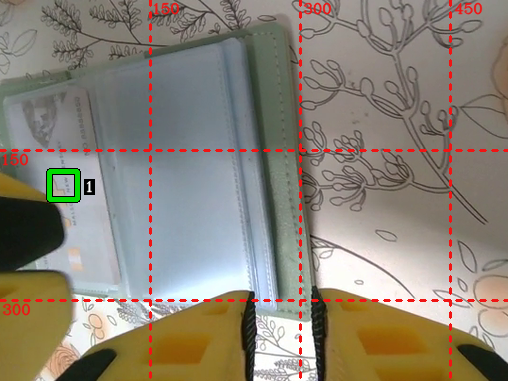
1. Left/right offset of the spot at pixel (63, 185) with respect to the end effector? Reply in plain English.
It comes to 9.8 cm to the left.
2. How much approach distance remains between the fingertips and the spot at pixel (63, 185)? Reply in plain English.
Around 7.8 cm to go.
